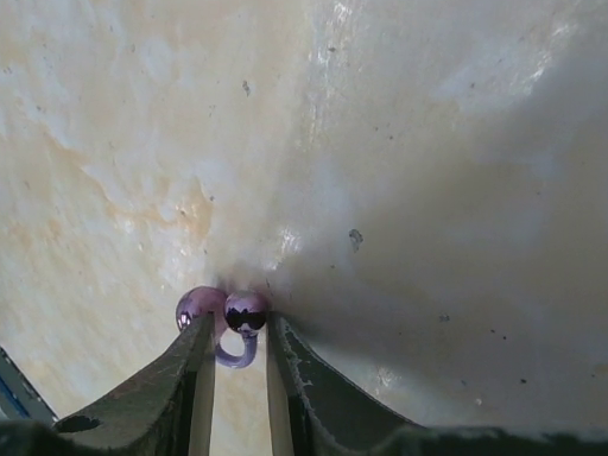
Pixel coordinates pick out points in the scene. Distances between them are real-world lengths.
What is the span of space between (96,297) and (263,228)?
0.424ft

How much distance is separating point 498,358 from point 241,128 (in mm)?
79

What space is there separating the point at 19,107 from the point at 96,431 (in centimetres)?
18.6

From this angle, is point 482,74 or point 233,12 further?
point 233,12

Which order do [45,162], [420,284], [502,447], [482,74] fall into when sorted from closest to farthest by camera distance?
[502,447] → [482,74] → [420,284] → [45,162]

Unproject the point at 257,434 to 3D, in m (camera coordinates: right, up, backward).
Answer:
(-0.017, -0.076, -0.184)

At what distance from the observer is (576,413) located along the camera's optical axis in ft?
0.33

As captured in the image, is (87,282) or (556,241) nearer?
(556,241)

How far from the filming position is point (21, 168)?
22.9 centimetres

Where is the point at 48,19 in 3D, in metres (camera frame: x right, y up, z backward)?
(-0.086, 0.070, -0.167)

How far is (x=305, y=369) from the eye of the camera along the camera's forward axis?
0.324 feet

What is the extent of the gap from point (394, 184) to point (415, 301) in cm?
2.7

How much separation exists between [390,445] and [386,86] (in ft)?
0.25

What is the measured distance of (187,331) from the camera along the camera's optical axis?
123 mm

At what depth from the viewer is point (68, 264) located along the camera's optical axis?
237 millimetres

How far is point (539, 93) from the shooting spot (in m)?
0.09

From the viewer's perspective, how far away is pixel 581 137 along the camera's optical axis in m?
0.08

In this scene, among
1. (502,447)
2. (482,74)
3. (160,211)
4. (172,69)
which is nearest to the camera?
(502,447)

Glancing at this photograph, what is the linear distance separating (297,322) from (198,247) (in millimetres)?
41

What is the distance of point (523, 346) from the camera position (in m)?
0.10

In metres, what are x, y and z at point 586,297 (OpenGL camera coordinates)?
(0.048, -0.012, -0.093)

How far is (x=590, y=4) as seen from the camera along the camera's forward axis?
7.7 cm

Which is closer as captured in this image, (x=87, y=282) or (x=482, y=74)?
(x=482, y=74)
